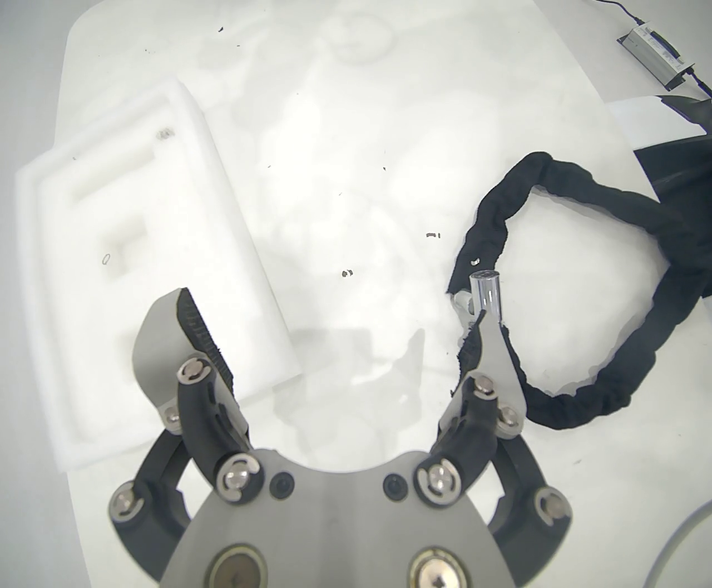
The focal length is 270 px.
sensor-to-pixel (619, 213) distance	0.20 m
further back: pixel (146, 474) or pixel (222, 283)	pixel (222, 283)
point-to-point distance pixel (265, 92)–pixel (319, 142)	0.09 m
point-to-point distance pixel (619, 213)–pixel (146, 474)	0.33 m
viewer distance to pixel (319, 142)	0.26 m
nearest to cam (pixel (196, 210)|pixel (265, 92))	pixel (196, 210)
pixel (572, 326) depth	0.20 m
